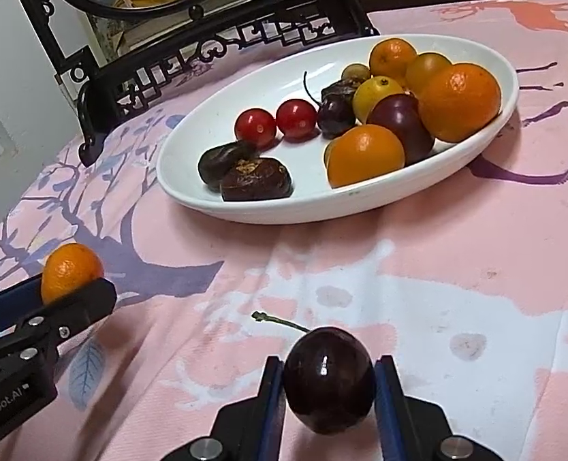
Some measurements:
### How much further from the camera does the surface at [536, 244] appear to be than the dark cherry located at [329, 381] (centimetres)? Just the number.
6.2

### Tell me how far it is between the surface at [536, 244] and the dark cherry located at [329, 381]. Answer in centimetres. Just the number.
12.4

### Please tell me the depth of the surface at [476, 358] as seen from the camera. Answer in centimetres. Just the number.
13.8

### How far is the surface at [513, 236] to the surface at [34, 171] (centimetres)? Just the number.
144.7

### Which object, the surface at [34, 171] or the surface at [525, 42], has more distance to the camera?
surface at [34, 171]

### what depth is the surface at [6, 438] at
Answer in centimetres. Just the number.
19.1

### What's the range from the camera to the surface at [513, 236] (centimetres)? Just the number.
17.5

